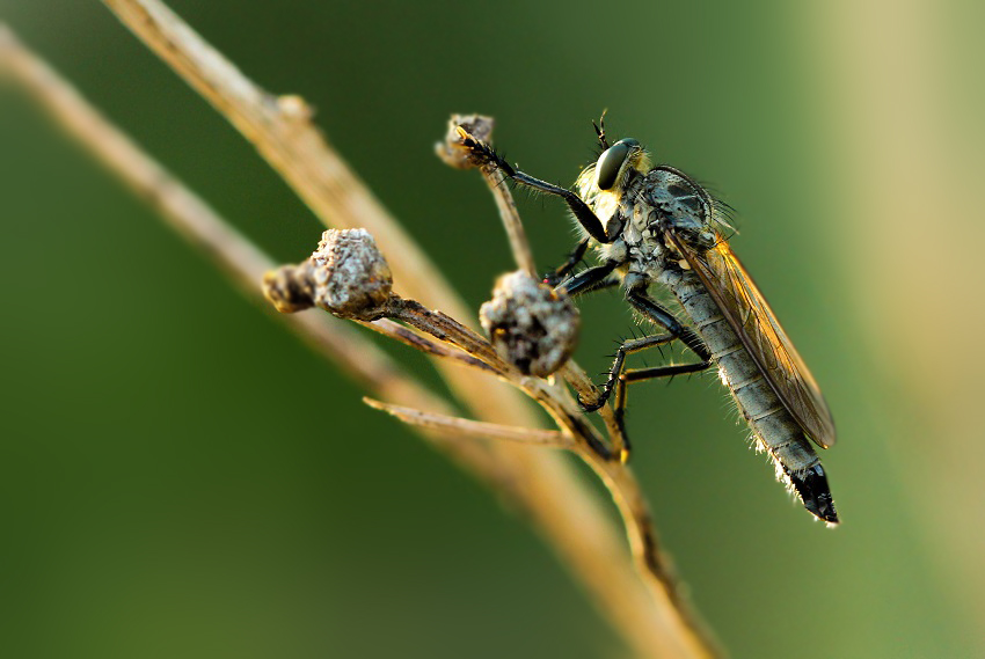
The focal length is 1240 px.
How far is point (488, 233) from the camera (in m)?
0.063
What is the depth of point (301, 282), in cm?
3.0
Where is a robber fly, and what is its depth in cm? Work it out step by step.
Pixel: (707, 292)
Opposite edges: (464, 132), (836, 521)
Apparent size = √((836 − 464)² + (521 − 132)²) = 538 px
Physical size ≈ 2.1 cm
Distance = focal length × physical size / apparent size = 1240 × 2.1 / 538 = 4.8 cm
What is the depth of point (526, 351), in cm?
3.0
